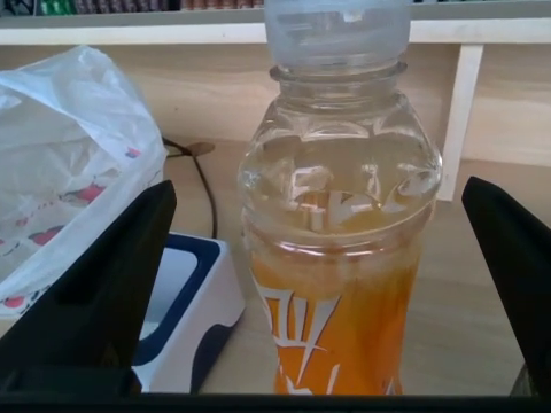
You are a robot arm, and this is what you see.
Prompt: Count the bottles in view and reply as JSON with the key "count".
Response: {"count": 1}

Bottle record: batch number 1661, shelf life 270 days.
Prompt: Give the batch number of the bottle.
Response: 1661

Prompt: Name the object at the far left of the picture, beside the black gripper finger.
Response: A white plastic bag.

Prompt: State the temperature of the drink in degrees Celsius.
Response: Can't tell from the photo.

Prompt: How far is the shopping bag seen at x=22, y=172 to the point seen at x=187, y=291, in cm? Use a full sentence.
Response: A straight line from the shopping bag seen at x=22, y=172 to the point seen at x=187, y=291 would be 40.1 centimetres long.

